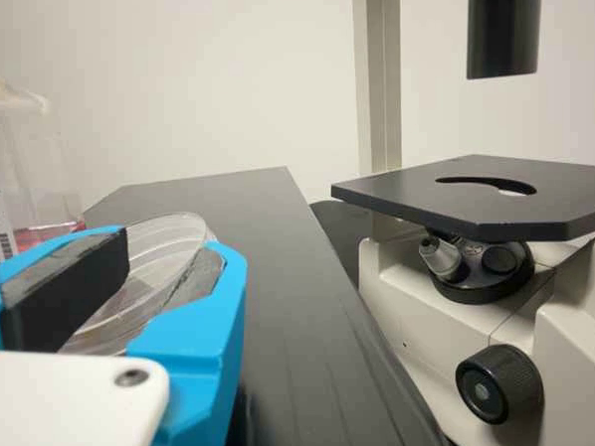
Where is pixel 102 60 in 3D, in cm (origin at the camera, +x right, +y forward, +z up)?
(-35.5, 79.1, 29.8)

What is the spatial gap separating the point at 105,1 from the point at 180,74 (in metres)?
0.169

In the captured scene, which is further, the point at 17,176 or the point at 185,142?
the point at 185,142

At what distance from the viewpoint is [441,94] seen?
784 mm

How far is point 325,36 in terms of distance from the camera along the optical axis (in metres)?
0.807

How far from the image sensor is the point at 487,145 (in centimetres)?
81.7

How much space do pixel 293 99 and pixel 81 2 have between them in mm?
406

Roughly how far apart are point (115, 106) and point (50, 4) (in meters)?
0.195

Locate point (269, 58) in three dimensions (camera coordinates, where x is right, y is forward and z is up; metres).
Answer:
(-0.053, 0.812, 0.310)

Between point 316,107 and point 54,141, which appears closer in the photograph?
point 54,141

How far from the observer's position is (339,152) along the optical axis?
87.7 centimetres

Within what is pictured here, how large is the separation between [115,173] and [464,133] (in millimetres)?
672

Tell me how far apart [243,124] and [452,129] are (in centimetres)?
39.4

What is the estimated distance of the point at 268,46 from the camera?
805 mm

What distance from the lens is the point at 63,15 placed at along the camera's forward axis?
0.763m

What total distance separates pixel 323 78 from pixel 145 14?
1.115ft

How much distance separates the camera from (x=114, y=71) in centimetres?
79.8

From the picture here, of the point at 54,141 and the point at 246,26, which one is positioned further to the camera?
the point at 246,26

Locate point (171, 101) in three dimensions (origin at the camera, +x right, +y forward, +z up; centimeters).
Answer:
(-23.9, 82.2, 23.1)

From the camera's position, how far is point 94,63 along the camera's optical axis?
0.791 metres

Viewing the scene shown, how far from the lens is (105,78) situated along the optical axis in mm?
801
